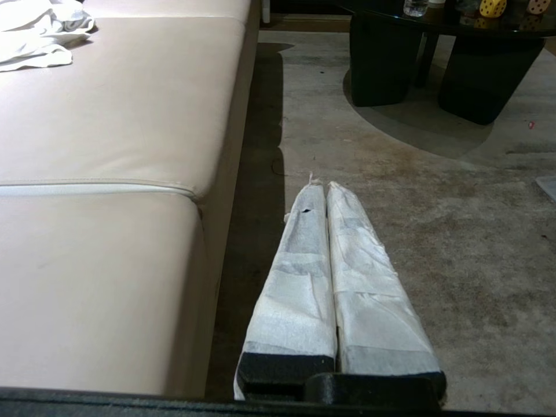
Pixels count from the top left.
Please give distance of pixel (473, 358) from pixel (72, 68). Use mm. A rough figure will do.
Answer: 1011 mm.
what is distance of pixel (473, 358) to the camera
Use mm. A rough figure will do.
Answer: 767 mm.
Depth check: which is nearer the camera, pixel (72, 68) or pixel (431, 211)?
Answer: Pixel (72, 68).
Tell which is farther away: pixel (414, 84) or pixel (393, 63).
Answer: Pixel (414, 84).
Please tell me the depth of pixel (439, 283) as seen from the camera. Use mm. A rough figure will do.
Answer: 905 mm.
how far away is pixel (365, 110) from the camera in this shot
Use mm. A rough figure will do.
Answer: 1538 mm.
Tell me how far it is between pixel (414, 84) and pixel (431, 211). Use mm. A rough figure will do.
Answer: 848 mm.
